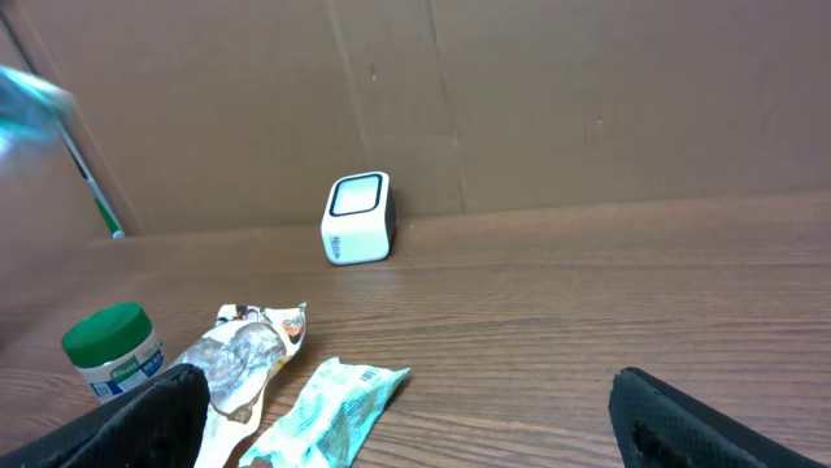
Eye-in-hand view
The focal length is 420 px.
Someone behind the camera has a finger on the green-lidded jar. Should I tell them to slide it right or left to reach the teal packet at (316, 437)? right
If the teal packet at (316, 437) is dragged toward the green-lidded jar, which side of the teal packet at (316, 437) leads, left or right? left
